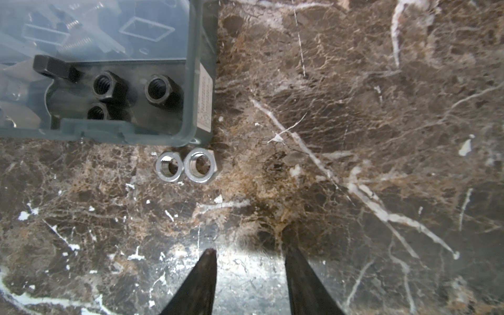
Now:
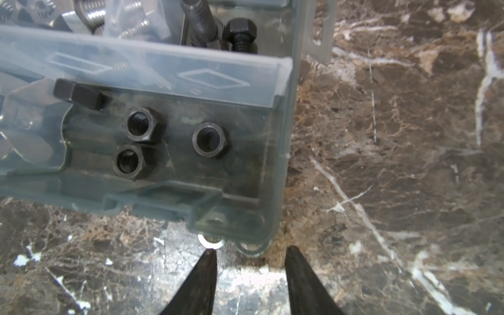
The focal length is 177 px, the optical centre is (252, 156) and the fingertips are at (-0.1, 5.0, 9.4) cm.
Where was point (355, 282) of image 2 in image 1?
[297, 202]
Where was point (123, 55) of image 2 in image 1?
[71, 16]
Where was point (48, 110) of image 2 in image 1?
[33, 85]
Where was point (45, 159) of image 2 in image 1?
[35, 125]
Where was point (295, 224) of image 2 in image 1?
[241, 157]
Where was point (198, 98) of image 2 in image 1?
[151, 60]
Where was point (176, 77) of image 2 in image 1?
[120, 35]
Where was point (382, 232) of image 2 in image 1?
[318, 154]
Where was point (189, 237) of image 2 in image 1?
[154, 180]
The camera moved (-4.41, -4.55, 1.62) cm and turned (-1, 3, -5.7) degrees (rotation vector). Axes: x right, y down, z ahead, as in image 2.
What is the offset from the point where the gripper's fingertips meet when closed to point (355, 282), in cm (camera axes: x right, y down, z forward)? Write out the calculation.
Same point in image 1: (297, 202)
Lens distortion: small
Without the rotation = (297, 202) rotated by (1, -3, 5.7) degrees = (283, 202)
Disparity in y = 202 - 282 = -80 px
Pixels from centre = 202 - 156 = 46 px
Depth = (focal length × move down - pixels from centre × move ahead) / disparity = (177 × (-4.55) - 46 × 1.62) / (-80) = (-805.35 - 74.52) / (-80) = -879.87 / (-80) = 11.0 cm
Right of the camera ≈ 6.4 cm
Down from the camera ≈ 7.4 cm
Offset = (right, down, depth) - fingertips = (6.4, 7.4, 11.0) - (-0.1, 5.0, 9.4) = (6.5, 2.4, 1.6) cm
Would the fingertips close on that exact spot? no
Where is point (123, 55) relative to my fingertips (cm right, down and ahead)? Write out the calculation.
Same point in image 1: (71, 16)
Lens distortion: small
Without the rotation = (71, 16) rotated by (1, -3, 5.7) degrees = (64, -16)
Disparity in y = -16 - 55 = -71 px
Pixels from centre = -16 - 156 = -172 px
Depth = (focal length × move down - pixels from centre × move ahead) / disparity = (177 × (-4.55) - (-172) × 1.62) / (-71) = (-805.35 - (-278.64)) / (-71) = -526.71 / (-71) = 7.4 cm
Right of the camera ≈ -5.4 cm
Down from the camera ≈ -3.9 cm
Offset = (right, down, depth) - fingertips = (-5.4, -3.9, 7.4) - (-0.1, 5.0, 9.4) = (-5.3, -8.9, -2.0) cm
Would the fingertips close on that exact spot? no
